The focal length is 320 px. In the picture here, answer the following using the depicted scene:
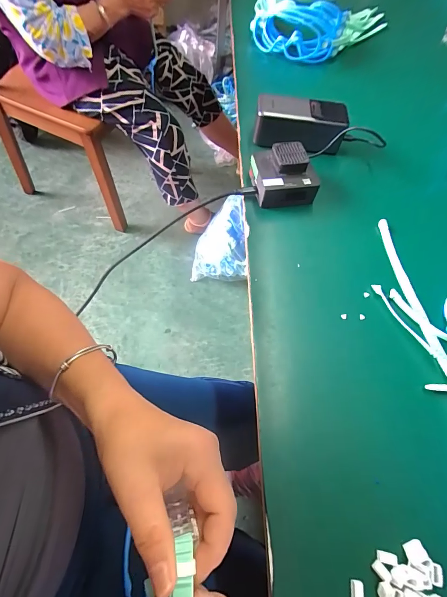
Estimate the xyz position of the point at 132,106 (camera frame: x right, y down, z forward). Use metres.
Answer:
(-0.253, -0.533, 0.875)

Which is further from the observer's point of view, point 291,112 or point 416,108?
point 416,108

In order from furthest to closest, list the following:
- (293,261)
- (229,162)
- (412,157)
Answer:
(229,162) > (412,157) > (293,261)

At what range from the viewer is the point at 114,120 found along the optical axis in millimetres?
901

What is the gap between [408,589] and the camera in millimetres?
245

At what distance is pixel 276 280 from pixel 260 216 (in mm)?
99

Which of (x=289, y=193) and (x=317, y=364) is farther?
(x=289, y=193)

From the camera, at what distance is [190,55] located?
158.9 centimetres

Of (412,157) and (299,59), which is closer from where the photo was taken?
(412,157)

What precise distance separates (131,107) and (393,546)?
3.419ft

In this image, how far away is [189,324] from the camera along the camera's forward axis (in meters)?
1.135

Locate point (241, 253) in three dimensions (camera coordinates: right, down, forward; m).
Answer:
(0.060, -0.151, 1.054)

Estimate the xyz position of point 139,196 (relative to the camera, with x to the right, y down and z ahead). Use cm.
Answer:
(-36.0, -43.6, 135.2)

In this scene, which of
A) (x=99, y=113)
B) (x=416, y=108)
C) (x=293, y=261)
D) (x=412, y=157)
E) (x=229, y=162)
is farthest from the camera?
(x=229, y=162)

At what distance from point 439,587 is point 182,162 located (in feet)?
3.393

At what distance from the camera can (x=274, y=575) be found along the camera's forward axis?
247 mm

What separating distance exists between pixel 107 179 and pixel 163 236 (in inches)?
11.70

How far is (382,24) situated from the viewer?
28.07 inches

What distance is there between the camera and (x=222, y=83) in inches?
62.34

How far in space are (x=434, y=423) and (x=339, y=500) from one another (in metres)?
0.125

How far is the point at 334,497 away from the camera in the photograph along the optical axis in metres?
0.276

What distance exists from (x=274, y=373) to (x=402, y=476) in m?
0.143

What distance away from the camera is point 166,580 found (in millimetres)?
168
